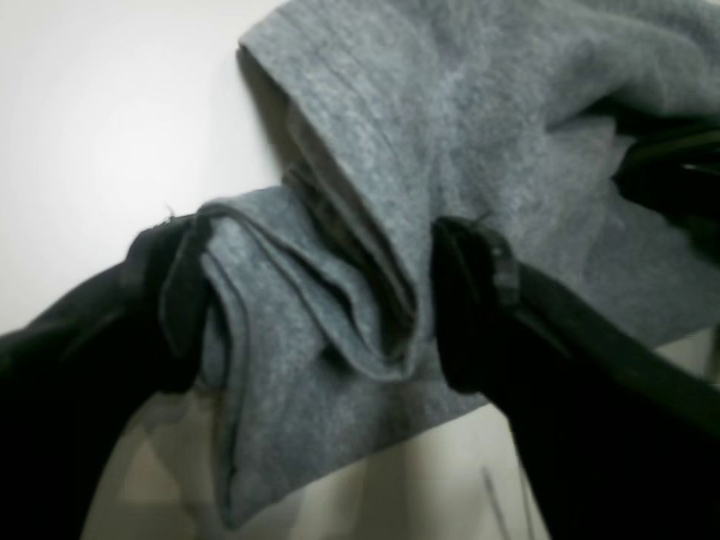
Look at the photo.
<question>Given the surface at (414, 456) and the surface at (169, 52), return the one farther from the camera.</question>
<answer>the surface at (414, 456)</answer>
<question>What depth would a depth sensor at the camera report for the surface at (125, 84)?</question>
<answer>10.3 cm</answer>
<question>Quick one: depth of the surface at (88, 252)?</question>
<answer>10.1 cm</answer>
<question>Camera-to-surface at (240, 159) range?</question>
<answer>11.4 cm</answer>
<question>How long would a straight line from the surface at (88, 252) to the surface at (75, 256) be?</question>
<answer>0.3 cm</answer>
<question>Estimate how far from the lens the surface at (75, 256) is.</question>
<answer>10.0 cm</answer>
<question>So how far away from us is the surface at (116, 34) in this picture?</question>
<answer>10.2 cm</answer>
